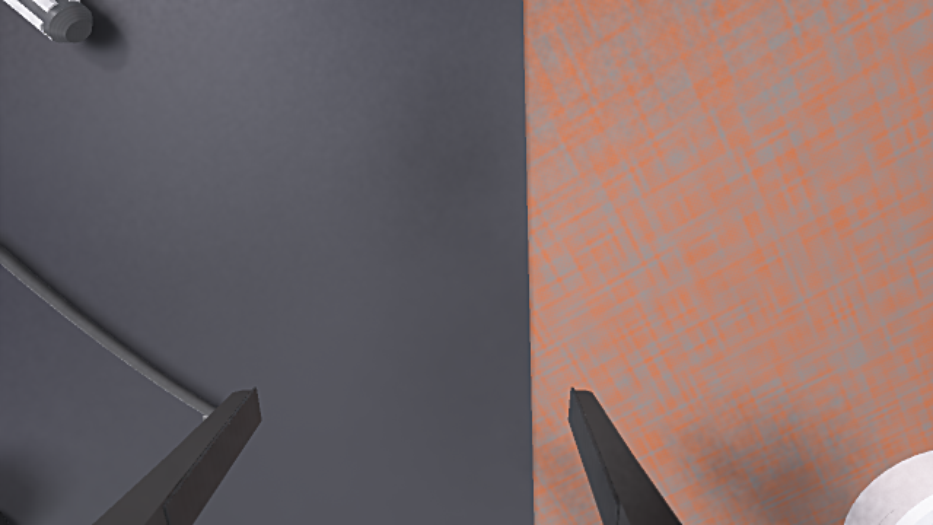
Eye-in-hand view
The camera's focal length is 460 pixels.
1. Within 4 centimeters, is the end effector aimed at the spot at (x=286, y=143)?
Nope
2. Which way is the spot at (x=876, y=88), left or right of the gripper jaws? Use a full sentence.
To grasp the spot at (x=876, y=88), the jaws have to slide right.
3. Checking: how far is the spot at (x=286, y=143) from my camera right now? Use a full sentence.
The distance between the lens and the spot at (x=286, y=143) is 17.4 centimeters.
4. How far would my fingertips travel in a straight line to get to the spot at (x=231, y=161)? Use a full sentence.
The distance from the fingertips to the spot at (x=231, y=161) is 13.4 centimeters.
